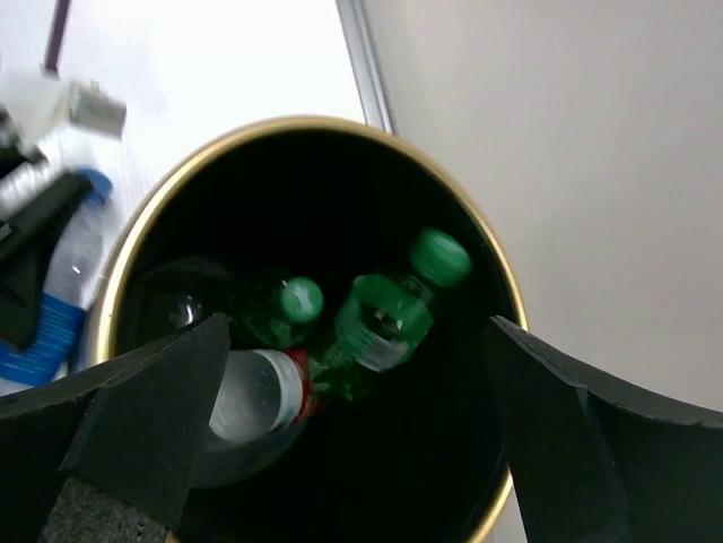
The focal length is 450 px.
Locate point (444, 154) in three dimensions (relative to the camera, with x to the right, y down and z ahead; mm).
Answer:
(90, -140, 547)

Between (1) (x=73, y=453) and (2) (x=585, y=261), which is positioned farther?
(2) (x=585, y=261)

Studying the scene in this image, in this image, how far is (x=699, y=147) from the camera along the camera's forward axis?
0.336 m

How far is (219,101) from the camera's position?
0.470 metres

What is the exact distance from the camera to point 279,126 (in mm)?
203

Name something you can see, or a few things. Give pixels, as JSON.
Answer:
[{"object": "green bottle", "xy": [390, 311]}, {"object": "clear red-labelled bottle", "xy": [254, 396]}]

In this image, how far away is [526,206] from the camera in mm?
463

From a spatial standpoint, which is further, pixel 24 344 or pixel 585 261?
pixel 585 261

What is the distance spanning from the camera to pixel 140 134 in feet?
1.368

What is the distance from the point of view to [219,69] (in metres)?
0.477

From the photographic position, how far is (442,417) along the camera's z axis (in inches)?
10.97

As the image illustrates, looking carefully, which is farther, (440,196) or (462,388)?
(462,388)

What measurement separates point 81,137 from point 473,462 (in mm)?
411

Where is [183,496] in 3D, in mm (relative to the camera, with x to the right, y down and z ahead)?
(-50, 60, 116)

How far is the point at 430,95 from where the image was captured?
1.814ft

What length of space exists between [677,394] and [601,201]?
17.6 centimetres

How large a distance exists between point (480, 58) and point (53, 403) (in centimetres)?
51.6

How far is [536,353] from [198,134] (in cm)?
43.3
